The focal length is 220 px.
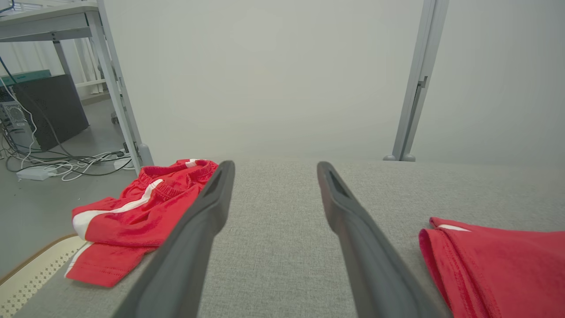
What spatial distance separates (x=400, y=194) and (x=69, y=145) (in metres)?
2.192

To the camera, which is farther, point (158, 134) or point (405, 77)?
point (158, 134)

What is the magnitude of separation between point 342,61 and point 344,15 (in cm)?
11.9

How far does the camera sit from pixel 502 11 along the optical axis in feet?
1.733

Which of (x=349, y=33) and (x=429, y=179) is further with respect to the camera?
(x=349, y=33)

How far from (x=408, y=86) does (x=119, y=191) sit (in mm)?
1294

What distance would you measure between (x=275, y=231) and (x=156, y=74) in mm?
744

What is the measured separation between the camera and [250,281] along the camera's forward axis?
0.224 meters

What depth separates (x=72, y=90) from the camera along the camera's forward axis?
162.0 cm

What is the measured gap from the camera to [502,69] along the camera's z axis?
58.6 cm

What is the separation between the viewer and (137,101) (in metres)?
0.811

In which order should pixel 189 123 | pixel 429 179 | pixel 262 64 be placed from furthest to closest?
pixel 189 123 → pixel 262 64 → pixel 429 179

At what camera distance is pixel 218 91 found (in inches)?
29.23

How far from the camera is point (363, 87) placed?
0.662 metres

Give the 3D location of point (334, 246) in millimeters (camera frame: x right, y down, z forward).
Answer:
(63, 110, 256)

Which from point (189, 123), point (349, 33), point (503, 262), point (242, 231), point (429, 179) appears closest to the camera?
point (503, 262)

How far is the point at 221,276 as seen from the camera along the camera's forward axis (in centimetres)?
23.2

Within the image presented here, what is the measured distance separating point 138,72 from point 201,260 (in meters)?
0.903

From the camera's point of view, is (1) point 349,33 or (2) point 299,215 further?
(1) point 349,33

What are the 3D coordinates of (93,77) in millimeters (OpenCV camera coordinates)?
(-2754, -1136, 3044)

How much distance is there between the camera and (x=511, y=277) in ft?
0.594

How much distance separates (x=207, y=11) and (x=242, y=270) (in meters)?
0.709

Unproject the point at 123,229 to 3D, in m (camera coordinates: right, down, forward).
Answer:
(-0.192, 0.090, 0.257)
